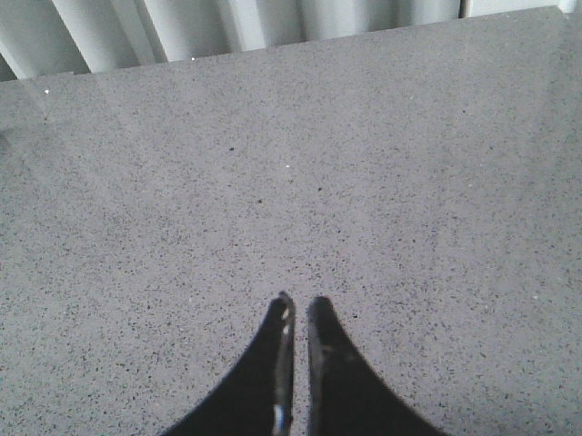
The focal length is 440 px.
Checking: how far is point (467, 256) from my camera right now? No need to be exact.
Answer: I'd estimate 14 in.
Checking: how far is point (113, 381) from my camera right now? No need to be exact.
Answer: I'd estimate 13 in.
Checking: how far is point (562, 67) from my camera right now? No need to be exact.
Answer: I'd estimate 19 in.
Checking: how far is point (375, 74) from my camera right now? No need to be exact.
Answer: I'd estimate 21 in.
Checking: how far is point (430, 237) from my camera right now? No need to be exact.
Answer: I'd estimate 15 in.
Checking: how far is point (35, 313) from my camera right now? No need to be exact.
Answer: I'd estimate 15 in.
